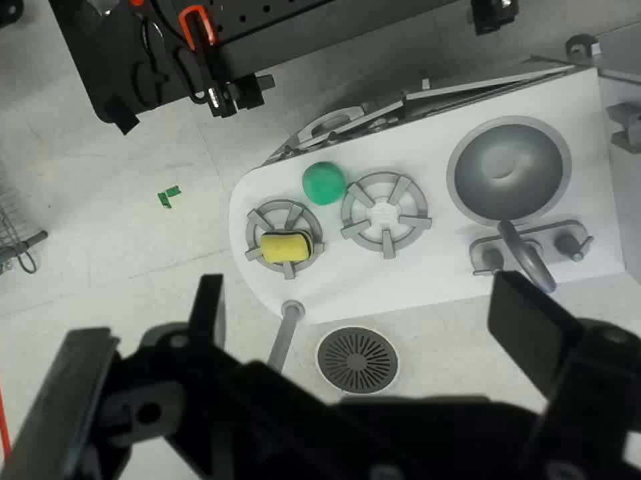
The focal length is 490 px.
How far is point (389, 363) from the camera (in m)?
1.46
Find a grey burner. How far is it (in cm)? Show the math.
Location: (416, 221)
Opposite edges: (350, 238), (417, 185)
Size in pixels = √((417 - 350)² + (238 - 185)²) = 85 px
True size ≈ 13.5 cm
Depth = focal length · true size / size in pixels = 490 · 13.5 / 85 = 77.8 cm
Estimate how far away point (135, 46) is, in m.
0.55
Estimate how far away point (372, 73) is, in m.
1.17
